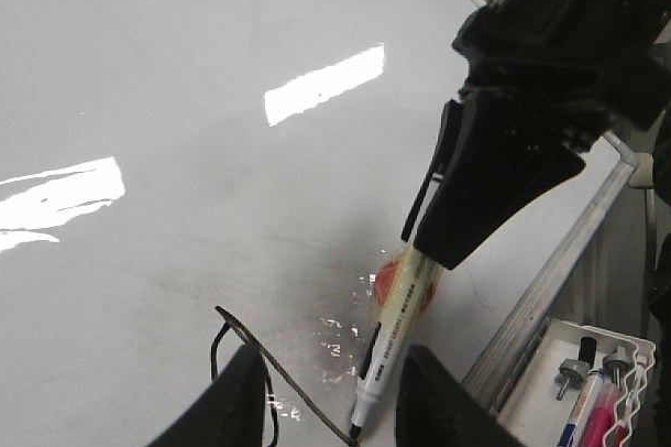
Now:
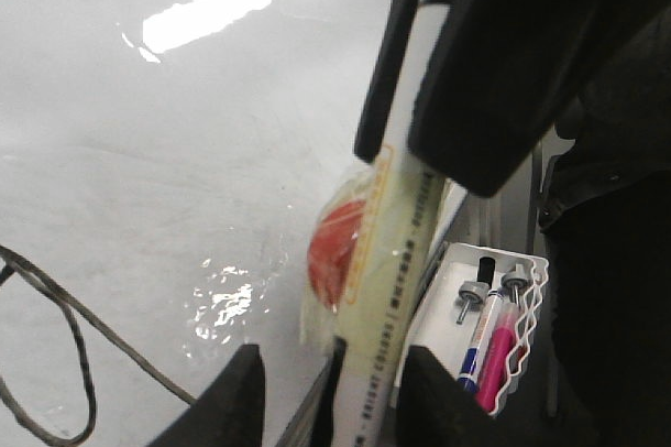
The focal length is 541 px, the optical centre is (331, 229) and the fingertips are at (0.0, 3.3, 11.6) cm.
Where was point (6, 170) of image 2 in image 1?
[224, 255]
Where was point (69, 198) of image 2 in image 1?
[262, 276]
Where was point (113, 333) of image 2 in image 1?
[289, 376]
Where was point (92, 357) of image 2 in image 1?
[276, 392]
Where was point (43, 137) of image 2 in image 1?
[245, 232]
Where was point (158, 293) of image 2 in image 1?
[317, 349]
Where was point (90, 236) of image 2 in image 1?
[274, 304]
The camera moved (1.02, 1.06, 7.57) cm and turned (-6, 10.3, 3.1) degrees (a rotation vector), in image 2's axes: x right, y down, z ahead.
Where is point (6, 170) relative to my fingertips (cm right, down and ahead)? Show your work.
Match in image 1: (224, 255)
Lens distortion: small
Without the rotation = (224, 255) rotated by (6, -10.3, -3.1) degrees = (118, 207)
Shift in x = 118 - 6 = 112 px
Pixels from centre = 118 - 331 = -213 px
Depth = (focal length * move right - pixels from centre * move ahead) / shift = (541 * 1.02 - (-213) * 7.57) / 112 = (551.82 - (-1612.41)) / 112 = 2164.23 / 112 = 19.3 cm
Right of the camera = (x - centre x) * depth / focal length = (6 - 331) * 19.3 / 541 = -11.6 cm
Down from the camera = (y - centre y) * depth / focal length = (170 - 229) * 19.3 / 541 = -2.1 cm
From the fingertips = (right, down, depth) - fingertips = (-11.6, -2.1, 19.3) - (0.0, 3.3, 11.6) = (-11.6, -5.4, 7.7) cm
Between the fingers? no
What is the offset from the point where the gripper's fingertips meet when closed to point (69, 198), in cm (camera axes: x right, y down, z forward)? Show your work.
Match in image 1: (262, 276)
Lens distortion: small
Without the rotation = (262, 276) rotated by (6, -10.3, -3.1) degrees = (161, 226)
Shift in x = 161 - 69 = 92 px
Pixels from centre = 161 - 331 = -170 px
Depth = (focal length * move right - pixels from centre * move ahead) / shift = (541 * 1.02 - (-170) * 7.57) / 92 = (551.82 - (-1286.9)) / 92 = 1838.72 / 92 = 20.0 cm
Right of the camera = (x - centre x) * depth / focal length = (69 - 331) * 20.0 / 541 = -9.7 cm
Down from the camera = (y - centre y) * depth / focal length = (198 - 229) * 20.0 / 541 = -1.1 cm
From the fingertips = (right, down, depth) - fingertips = (-9.7, -1.1, 20.0) - (0.0, 3.3, 11.6) = (-9.7, -4.4, 8.4) cm
Between the fingers? no
